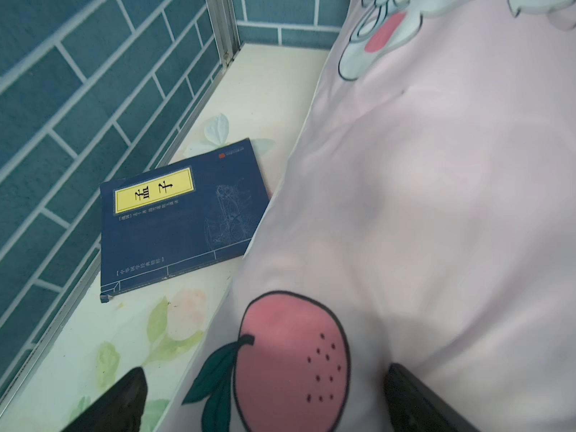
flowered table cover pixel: x=107, y=336
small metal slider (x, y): Small metal slider not visible
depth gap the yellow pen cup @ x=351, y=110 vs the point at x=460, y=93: Can't see any yellow pen cup
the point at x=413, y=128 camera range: 12 cm
